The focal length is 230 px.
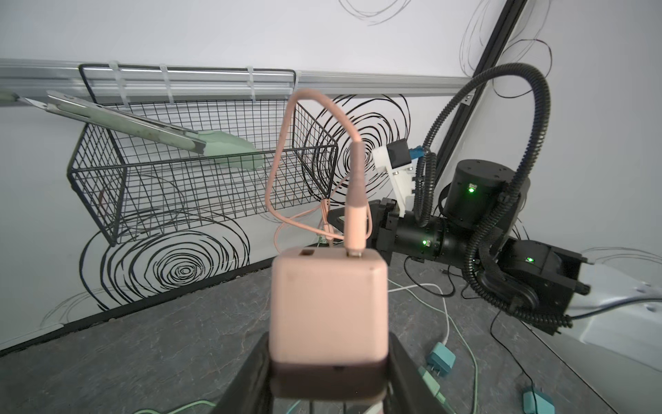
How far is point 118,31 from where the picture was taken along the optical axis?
11.18 inches

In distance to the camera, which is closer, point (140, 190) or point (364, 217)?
point (364, 217)

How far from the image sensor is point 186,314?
0.49 m

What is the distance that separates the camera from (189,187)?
0.45 meters

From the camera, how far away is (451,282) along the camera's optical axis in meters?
0.65

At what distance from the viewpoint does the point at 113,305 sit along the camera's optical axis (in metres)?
0.50

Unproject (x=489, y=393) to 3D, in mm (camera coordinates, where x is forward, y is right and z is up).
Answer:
(463, 322, -342)

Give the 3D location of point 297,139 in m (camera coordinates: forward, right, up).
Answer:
(0.489, -0.067, 0.140)

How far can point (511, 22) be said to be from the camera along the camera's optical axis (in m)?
0.54

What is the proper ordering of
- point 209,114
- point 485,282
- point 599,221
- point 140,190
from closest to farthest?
point 485,282
point 209,114
point 140,190
point 599,221

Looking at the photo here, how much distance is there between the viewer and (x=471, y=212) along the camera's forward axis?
0.833 ft

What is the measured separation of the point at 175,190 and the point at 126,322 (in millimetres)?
275

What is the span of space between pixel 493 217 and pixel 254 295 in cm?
49.6

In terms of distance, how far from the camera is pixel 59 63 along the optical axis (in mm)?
256

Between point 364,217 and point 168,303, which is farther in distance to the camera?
point 168,303

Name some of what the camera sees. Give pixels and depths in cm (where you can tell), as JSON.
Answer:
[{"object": "pink cable", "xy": [283, 143]}, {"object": "plug", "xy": [328, 304], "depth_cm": 7.6}]

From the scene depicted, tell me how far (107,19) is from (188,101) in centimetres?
10.7

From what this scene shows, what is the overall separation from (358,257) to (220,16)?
0.39 metres
